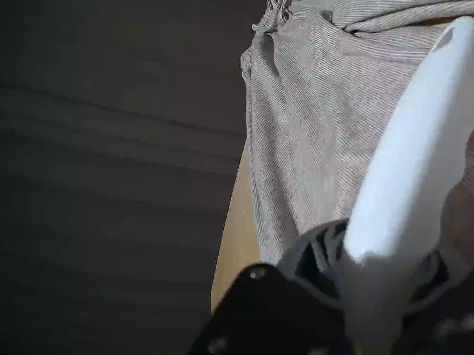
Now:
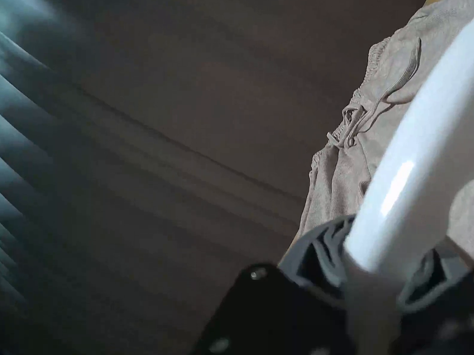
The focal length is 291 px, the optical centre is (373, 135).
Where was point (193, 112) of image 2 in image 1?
[93, 65]
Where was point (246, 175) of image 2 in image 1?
[168, 122]
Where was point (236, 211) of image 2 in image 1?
[168, 164]
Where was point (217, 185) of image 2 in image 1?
[140, 140]
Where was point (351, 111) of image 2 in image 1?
out of view
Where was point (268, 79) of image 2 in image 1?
[167, 7]
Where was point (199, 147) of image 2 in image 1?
[108, 103]
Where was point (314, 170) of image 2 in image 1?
[246, 68]
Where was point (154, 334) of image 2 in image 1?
[126, 319]
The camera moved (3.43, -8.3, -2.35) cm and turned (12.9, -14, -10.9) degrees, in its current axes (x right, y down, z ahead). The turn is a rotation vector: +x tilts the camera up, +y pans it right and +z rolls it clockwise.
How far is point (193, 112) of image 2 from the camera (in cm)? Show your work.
Same point in image 1: (93, 65)
Lens distortion: too large to triangulate
Depth ≈ 102.3 cm
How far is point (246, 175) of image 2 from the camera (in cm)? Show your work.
Same point in image 1: (168, 122)
Lens distortion: too large to triangulate
Depth ≈ 110.9 cm
